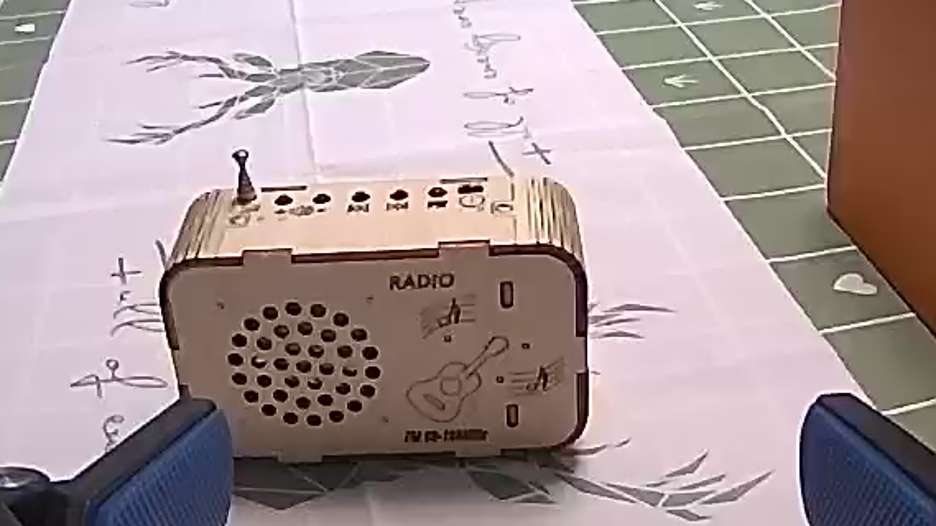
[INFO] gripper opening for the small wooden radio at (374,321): 0.080 m.
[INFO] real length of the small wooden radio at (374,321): 0.116 m.
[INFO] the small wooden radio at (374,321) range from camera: 0.324 m.
